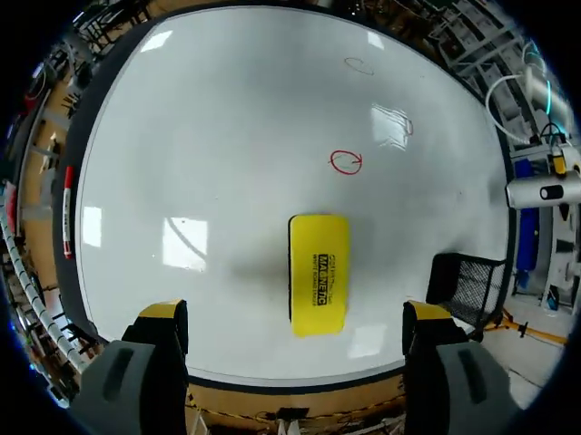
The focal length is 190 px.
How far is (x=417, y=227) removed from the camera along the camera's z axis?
19.9cm

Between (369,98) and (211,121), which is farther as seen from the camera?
(369,98)

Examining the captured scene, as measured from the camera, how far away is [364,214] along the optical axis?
0.19 m

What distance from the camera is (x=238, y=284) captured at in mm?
168

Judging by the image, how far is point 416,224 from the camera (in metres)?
0.20

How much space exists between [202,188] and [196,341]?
0.541 feet

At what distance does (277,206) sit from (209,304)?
118 mm

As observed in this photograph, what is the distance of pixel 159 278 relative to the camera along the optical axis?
15.5 centimetres

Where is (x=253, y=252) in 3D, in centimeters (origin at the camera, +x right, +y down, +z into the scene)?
(-3.8, 2.8, 17.1)

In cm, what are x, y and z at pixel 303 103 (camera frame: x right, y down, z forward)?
(0.9, -12.8, 17.8)

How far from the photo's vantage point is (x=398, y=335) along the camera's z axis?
19.6cm

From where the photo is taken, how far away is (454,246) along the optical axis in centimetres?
21.2

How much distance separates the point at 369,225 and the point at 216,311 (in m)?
0.18

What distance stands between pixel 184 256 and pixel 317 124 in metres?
0.19

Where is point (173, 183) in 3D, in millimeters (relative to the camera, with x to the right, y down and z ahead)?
(-119, -38, 158)

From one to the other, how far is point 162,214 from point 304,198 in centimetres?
14.2

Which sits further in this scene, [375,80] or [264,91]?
[375,80]

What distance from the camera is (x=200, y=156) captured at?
0.16 m

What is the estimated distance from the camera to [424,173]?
202mm

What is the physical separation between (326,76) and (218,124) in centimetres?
14.2

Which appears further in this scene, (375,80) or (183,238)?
(375,80)
